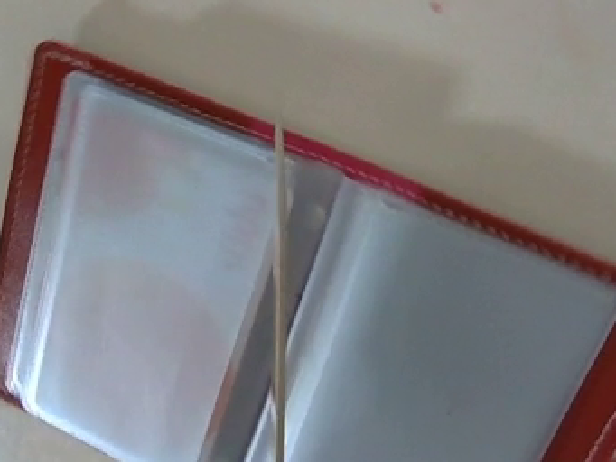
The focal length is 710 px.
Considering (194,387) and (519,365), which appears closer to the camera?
(519,365)

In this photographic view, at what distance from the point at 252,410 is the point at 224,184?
0.056 metres

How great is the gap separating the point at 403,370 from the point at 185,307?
5.3 centimetres

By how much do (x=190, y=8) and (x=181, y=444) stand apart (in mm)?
108

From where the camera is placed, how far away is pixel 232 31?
16.2 centimetres

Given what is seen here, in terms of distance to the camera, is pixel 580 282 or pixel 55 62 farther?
pixel 55 62

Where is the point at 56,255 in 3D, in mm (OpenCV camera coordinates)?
(-64, 6, 177)

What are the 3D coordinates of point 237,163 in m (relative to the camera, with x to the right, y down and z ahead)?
(-0.016, -0.015, 0.157)

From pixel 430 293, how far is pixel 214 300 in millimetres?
51

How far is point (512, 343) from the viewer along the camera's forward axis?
0.150m

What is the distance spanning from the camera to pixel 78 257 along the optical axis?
175 mm

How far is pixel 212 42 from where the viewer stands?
164 mm

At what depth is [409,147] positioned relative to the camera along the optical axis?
15.5cm

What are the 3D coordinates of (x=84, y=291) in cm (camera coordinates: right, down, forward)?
(-5.7, 1.5, 17.6)

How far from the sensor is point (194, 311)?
0.169m

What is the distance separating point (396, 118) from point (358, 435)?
7.3 centimetres

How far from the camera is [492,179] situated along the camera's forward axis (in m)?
0.152

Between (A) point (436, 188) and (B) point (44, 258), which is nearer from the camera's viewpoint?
(A) point (436, 188)

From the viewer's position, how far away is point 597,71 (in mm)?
141

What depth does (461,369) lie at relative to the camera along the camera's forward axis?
0.504 ft

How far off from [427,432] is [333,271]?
0.138 ft
